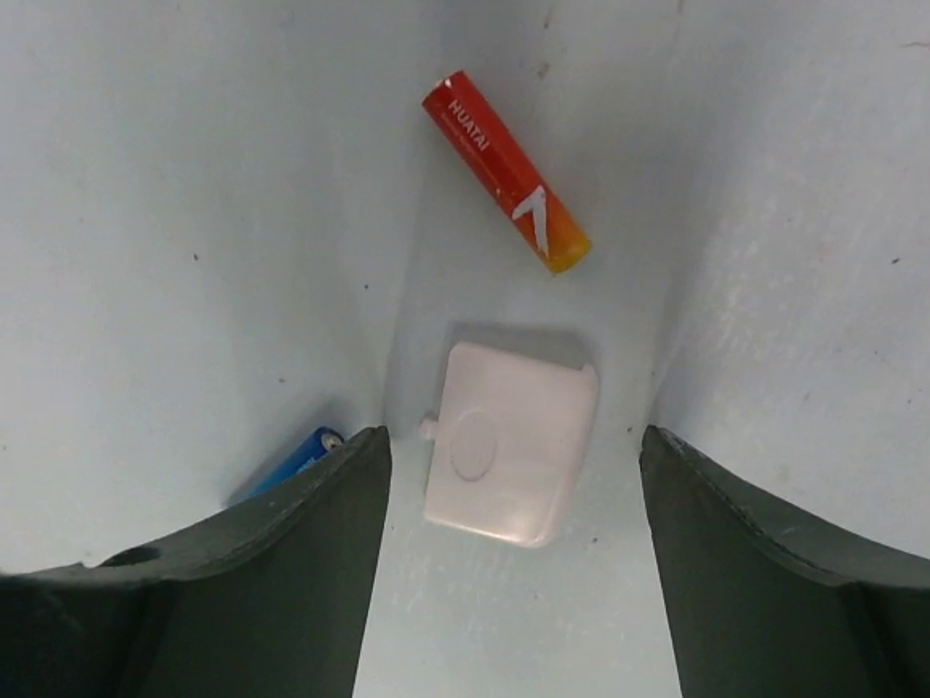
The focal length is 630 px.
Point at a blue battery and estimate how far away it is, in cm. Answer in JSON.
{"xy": [311, 444], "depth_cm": 15.4}
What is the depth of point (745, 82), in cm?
12.1
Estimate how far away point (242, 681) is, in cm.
7.3
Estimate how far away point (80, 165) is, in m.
0.14
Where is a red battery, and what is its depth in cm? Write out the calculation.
Location: (460, 111)
Edges: (439, 83), (576, 262)
Apparent size = √((576 − 439)² + (262 − 83)²) = 225 px
Physical size ≈ 4.3 cm
Depth = focal length × physical size ÷ apparent size = 630 × 4.3 ÷ 225 = 12.0 cm
